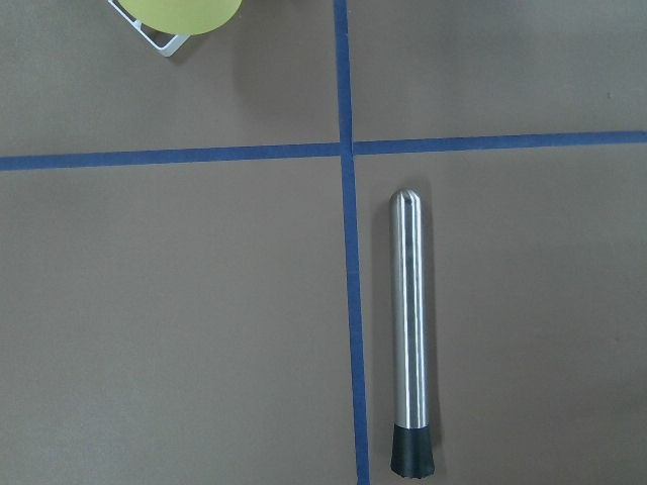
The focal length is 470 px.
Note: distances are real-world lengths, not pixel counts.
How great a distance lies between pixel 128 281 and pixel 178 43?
6.97 inches

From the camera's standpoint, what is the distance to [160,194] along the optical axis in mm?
349

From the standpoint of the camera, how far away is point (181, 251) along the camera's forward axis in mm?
351

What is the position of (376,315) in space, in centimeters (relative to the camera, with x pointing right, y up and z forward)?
(4.0, -5.4, 36.1)

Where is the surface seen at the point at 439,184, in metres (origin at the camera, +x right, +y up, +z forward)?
(0.088, 0.047, 0.359)

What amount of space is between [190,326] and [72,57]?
21.6 centimetres

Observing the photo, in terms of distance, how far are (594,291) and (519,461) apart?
14.7 cm

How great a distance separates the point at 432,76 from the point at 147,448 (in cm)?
35.5

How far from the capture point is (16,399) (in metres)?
0.349

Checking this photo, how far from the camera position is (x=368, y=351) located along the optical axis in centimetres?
36.2

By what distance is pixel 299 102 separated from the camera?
35.1cm

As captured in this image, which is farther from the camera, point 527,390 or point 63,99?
point 527,390

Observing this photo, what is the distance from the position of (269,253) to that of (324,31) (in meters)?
0.170

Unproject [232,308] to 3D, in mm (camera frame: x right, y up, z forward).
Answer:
(-69, -48, 355)

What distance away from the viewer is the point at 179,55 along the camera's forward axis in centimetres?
34.5

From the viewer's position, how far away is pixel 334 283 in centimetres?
35.8

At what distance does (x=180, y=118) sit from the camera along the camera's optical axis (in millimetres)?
347

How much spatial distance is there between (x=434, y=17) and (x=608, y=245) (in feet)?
0.727

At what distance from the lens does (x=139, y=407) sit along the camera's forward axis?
354 millimetres

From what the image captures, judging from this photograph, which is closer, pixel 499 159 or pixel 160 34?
pixel 160 34
